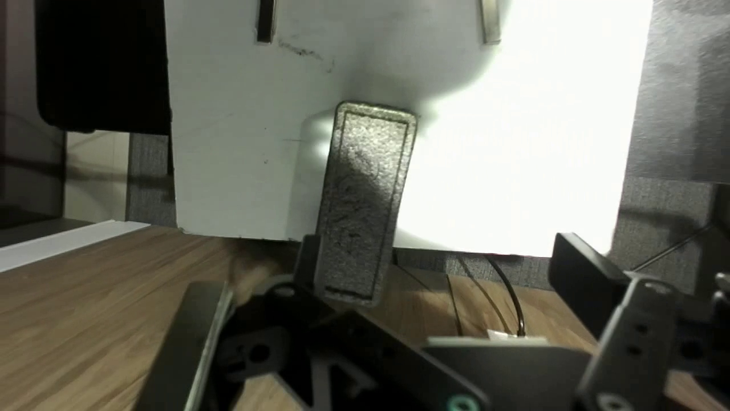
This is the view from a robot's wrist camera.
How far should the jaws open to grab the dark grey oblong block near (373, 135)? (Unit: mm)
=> 48 millimeters
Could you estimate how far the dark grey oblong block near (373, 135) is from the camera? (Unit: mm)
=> 247 millimeters
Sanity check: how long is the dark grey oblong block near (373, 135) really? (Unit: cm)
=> 12.3 centimeters
